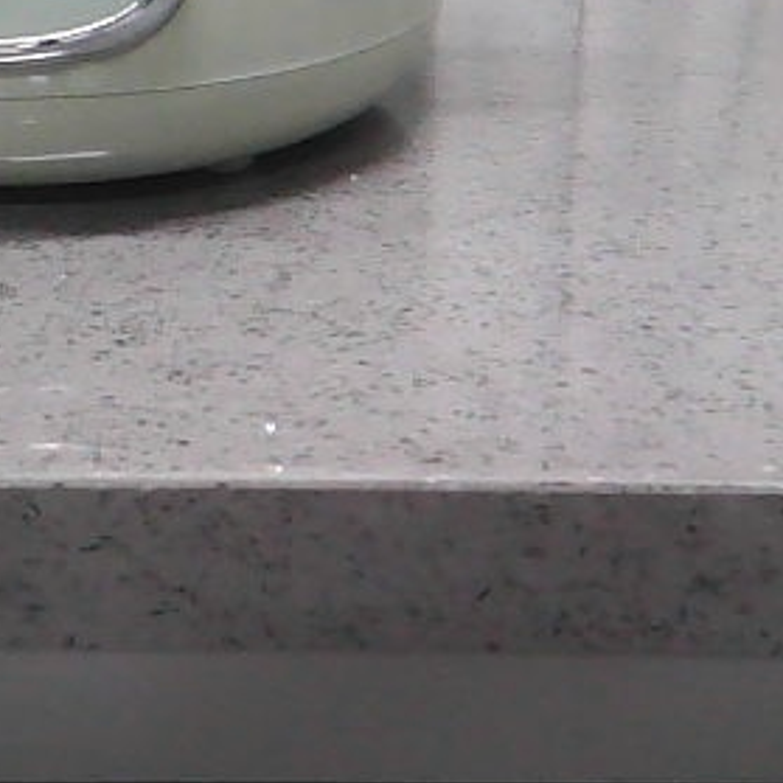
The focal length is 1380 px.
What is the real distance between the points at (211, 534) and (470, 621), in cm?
5.2
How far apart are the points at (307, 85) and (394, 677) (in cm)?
15.3
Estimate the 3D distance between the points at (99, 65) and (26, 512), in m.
0.122
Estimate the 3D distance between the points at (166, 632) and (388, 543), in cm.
4.7
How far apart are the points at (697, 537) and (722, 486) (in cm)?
1.1
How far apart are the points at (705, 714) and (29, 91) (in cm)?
20.8
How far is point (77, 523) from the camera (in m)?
0.255
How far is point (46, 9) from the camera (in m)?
0.316
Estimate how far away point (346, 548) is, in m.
0.256
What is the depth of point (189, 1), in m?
0.335
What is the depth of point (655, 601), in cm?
26.0
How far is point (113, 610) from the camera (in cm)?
26.2
